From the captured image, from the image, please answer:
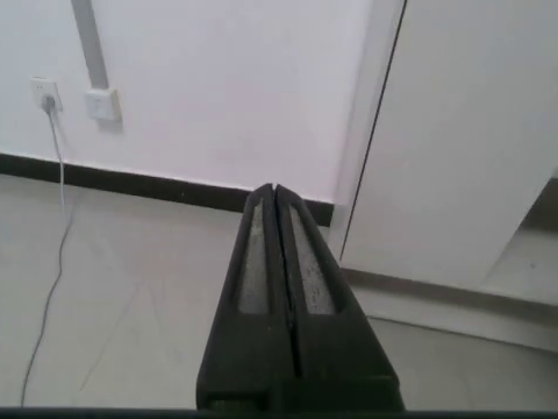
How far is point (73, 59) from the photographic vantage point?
71.3cm

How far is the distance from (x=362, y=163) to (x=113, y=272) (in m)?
0.539

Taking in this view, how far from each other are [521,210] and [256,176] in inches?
19.15

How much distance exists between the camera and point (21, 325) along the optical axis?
653mm

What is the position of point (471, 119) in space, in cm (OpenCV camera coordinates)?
(22.0, -10.4, 45.3)

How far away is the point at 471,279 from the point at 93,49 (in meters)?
0.784

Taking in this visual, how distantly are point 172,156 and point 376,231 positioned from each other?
1.575 ft

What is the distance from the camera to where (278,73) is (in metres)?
0.687

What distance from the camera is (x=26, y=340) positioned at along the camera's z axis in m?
0.636

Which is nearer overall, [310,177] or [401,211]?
[401,211]

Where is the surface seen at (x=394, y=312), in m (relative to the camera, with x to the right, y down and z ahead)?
(0.213, 0.191, 0.718)

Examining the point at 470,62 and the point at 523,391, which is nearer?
the point at 470,62

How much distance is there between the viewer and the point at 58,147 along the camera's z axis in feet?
2.790

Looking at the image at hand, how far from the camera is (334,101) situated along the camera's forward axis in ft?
2.319

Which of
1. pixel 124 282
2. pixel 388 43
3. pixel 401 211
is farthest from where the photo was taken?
pixel 124 282

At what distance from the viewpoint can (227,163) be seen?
0.820 metres

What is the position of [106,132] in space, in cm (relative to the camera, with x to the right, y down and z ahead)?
(-38.5, -17.3, 80.8)

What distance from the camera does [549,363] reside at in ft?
2.247

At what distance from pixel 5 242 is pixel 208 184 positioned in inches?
18.47

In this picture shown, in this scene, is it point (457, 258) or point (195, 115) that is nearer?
point (457, 258)

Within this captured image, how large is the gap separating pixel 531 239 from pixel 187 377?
64.6cm

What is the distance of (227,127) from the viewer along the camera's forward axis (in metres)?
0.766

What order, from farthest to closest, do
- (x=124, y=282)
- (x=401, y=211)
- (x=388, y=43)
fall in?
(x=124, y=282), (x=401, y=211), (x=388, y=43)
